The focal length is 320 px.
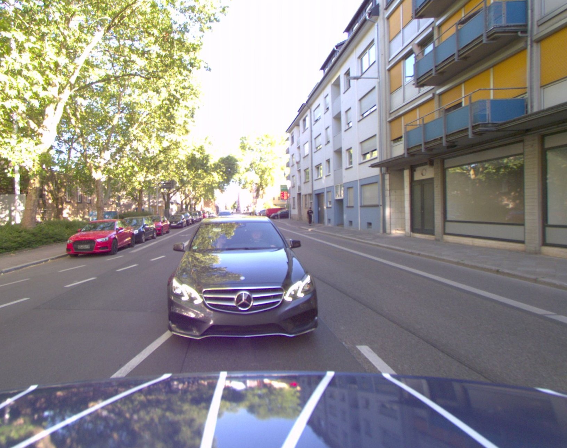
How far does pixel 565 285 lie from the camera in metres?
7.61

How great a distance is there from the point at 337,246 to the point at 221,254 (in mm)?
9662

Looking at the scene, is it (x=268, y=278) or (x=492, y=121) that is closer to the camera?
(x=268, y=278)

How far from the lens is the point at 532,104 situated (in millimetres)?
10246

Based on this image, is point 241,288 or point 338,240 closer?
point 241,288

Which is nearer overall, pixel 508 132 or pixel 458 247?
pixel 508 132

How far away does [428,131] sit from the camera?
41.1 feet

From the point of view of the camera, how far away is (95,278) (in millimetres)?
7822

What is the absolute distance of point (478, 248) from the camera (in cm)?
1267

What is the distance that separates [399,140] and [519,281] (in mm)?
11458

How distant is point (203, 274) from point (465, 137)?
32.7 feet

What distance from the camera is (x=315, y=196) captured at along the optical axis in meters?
33.1

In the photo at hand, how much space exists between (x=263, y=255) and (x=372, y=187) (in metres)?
16.8

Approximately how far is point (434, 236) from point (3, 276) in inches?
634

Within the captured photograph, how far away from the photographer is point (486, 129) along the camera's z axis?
1025cm

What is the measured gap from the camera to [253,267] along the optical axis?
14.0ft

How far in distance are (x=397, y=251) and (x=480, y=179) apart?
4748mm

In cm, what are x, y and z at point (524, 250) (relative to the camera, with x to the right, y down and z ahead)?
(692, 77, 1099)

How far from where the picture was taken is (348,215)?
24.2m

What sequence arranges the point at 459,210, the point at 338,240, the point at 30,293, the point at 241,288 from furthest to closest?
the point at 338,240, the point at 459,210, the point at 30,293, the point at 241,288

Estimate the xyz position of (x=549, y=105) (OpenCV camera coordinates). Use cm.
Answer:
(700, -323, 1004)

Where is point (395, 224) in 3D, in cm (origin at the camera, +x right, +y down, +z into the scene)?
(571, -3, 1832)

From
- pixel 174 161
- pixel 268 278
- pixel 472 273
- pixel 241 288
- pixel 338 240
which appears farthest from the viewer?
pixel 174 161
